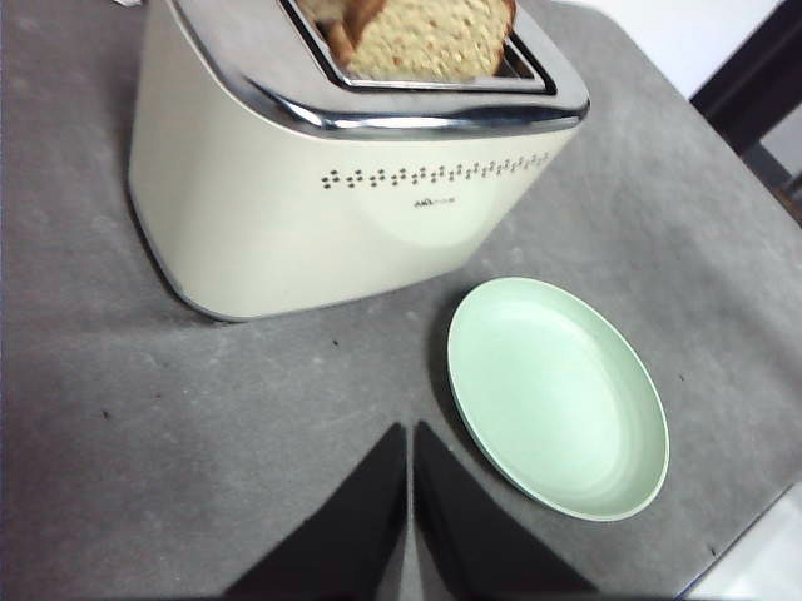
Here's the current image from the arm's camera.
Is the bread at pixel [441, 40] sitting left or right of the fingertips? Right.
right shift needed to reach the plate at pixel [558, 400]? Yep.
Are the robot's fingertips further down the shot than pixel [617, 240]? Yep.
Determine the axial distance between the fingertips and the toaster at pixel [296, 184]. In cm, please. 16.5 cm.
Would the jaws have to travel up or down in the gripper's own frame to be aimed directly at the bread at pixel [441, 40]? Up.
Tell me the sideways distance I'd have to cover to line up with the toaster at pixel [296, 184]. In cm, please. 5.5 cm left.
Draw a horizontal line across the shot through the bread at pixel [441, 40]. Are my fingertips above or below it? Below.
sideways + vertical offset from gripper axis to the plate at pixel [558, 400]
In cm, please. 11.9 cm right and 16.6 cm down.
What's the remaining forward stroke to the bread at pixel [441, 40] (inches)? 8.9 in.
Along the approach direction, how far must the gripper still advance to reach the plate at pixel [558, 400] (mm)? 300 mm.
